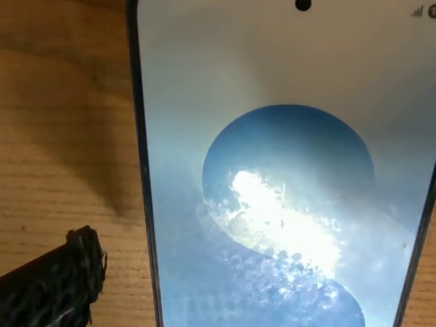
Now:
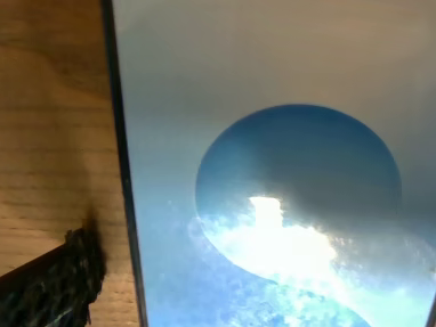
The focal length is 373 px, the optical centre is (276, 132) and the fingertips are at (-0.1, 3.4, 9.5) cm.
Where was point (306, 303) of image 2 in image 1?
[296, 276]
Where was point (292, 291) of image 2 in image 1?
[285, 265]
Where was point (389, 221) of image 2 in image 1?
[366, 203]
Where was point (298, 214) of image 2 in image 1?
[289, 198]
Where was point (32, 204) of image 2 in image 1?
[63, 190]
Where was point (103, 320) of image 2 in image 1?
[120, 295]
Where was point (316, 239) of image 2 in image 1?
[305, 219]
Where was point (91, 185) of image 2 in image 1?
[115, 174]
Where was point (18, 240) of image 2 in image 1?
[49, 222]
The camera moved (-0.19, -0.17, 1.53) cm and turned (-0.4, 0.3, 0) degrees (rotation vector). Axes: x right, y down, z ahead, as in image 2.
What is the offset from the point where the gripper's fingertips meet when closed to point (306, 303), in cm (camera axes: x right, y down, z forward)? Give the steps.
Same point in image 1: (296, 276)
Lens distortion: small
Without the rotation = (296, 276) rotated by (0.4, -0.3, 0) degrees = (294, 273)
Parallax in y = 273 - 303 = -30 px
Pixels from centre = 273 - 132 = 141 px
Depth = (focal length * move down - pixels from centre * move ahead) / parallax = (373 * (-0.17) - 141 * 1.53) / (-30) = (-63.41 - 215.73) / (-30) = -279.14 / (-30) = 9.3 cm
Right of the camera = (x - centre x) * depth / focal length = (306 - 276) * 9.3 / 373 = 0.7 cm
Down from the camera = (y - centre y) * depth / focal length = (303 - 132) * 9.3 / 373 = 4.3 cm
Offset = (right, down, depth) - fingertips = (0.7, 4.3, 9.3) - (-0.1, 3.4, 9.5) = (0.8, 0.9, -0.2) cm
Between the fingers? yes
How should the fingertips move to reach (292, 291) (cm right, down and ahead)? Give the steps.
Same point in image 1: (285, 265)
Lens distortion: small
Without the rotation = (285, 265) rotated by (0.4, -0.3, 0) degrees = (283, 262)
Parallax in y = 262 - 291 = -29 px
Pixels from centre = 262 - 132 = 130 px
Depth = (focal length * move down - pixels from centre * move ahead) / parallax = (373 * (-0.17) - 130 * 1.53) / (-29) = (-63.41 - 198.9) / (-29) = -262.31 / (-29) = 9.0 cm
Right of the camera = (x - centre x) * depth / focal length = (292 - 276) * 9.0 / 373 = 0.4 cm
Down from the camera = (y - centre y) * depth / focal length = (291 - 132) * 9.0 / 373 = 3.8 cm
Offset = (right, down, depth) - fingertips = (0.4, 3.8, 9.0) - (-0.1, 3.4, 9.5) = (0.5, 0.4, -0.5) cm
Between the fingers? yes
